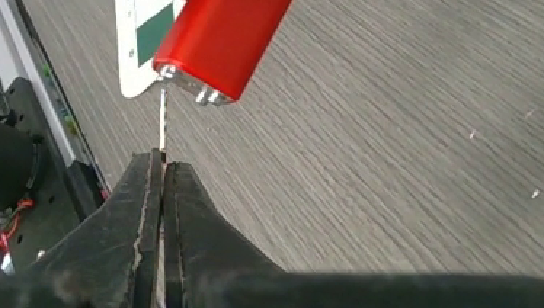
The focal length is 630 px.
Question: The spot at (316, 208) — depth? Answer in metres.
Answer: About 0.308 m.

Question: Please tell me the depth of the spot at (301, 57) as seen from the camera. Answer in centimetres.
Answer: About 34.3 cm.

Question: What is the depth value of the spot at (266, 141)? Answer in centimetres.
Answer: About 34.0 cm.

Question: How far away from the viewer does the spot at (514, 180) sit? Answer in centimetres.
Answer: About 26.0 cm.

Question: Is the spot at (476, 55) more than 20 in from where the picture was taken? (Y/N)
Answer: N.

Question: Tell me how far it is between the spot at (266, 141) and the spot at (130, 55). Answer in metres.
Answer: About 0.154 m.

